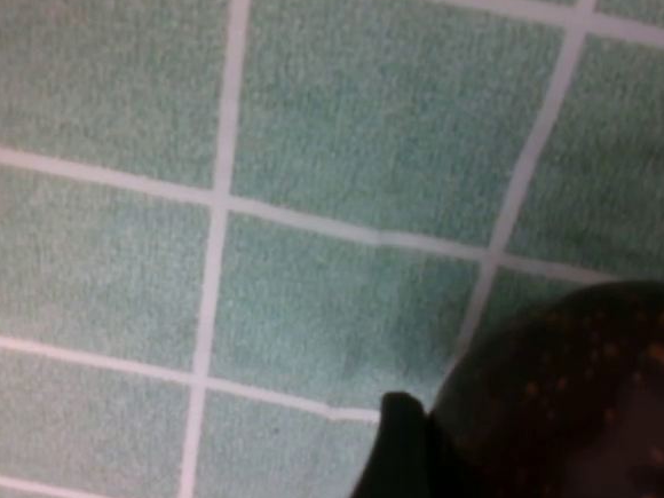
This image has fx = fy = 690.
In camera coordinates, pixel (277, 242) has a depth of 10.8 cm.
The distance separating pixel (53, 36) and pixel (299, 6) is roughly 3.4 cm.
The real-world distance between pixel (224, 337) and pixel (21, 394) is approximately 4.1 cm.
Between pixel (461, 97) and pixel (224, 337), the lens is nearest to pixel (461, 97).
Measured from the camera, the farther of pixel (21, 394) and pixel (53, 36) is pixel (21, 394).
Seen from the camera, pixel (55, 158) lies at a depth of 10.3 cm.
The distance between the lens and pixel (299, 6) is 9.0 cm.
Between pixel (55, 158) and pixel (277, 242), the distance is 3.5 cm.
